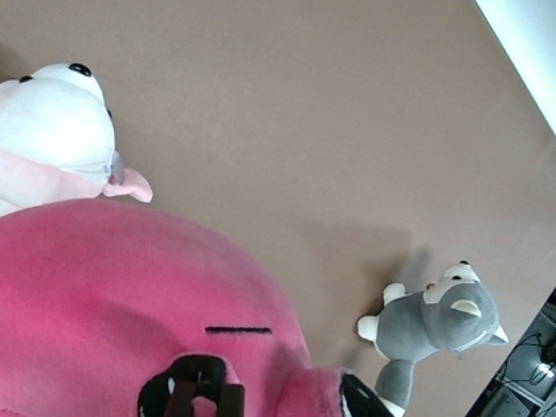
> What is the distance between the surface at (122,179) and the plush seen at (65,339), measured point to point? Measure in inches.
It comes to 10.6 in.
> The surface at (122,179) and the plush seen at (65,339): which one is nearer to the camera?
That would be the plush seen at (65,339).
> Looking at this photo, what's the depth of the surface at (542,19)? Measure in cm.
It's roughly 82.9 cm from the lens.
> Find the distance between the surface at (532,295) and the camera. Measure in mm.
It's roughly 1117 mm from the lens.
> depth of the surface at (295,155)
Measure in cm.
About 65.7 cm from the camera.
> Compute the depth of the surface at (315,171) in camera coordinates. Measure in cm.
It's roughly 68.3 cm from the lens.
